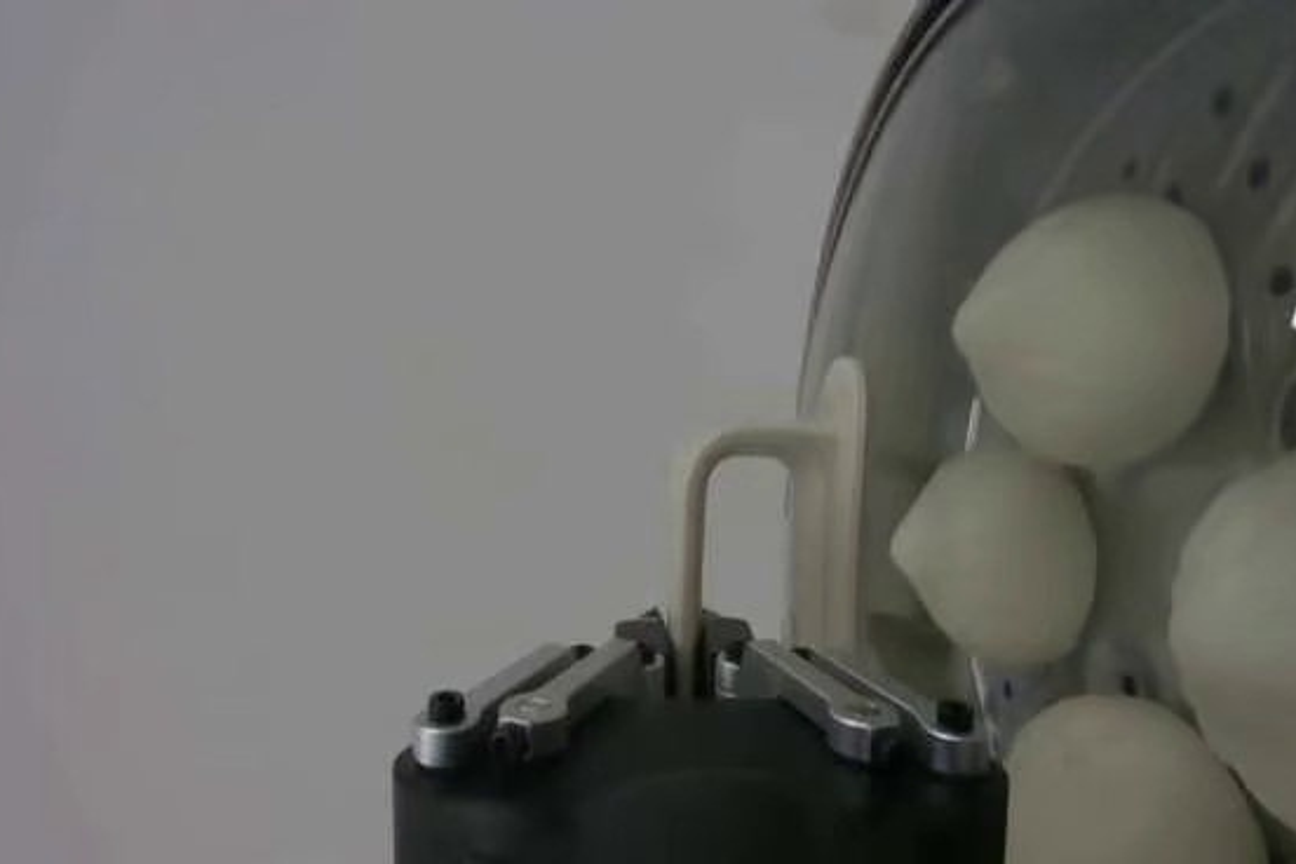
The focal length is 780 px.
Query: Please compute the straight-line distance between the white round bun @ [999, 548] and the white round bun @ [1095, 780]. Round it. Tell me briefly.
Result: ~7 centimetres
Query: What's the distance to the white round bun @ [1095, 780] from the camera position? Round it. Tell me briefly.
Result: It's roughly 19 centimetres from the lens.
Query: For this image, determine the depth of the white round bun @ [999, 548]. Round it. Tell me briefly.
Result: 24 centimetres or so.
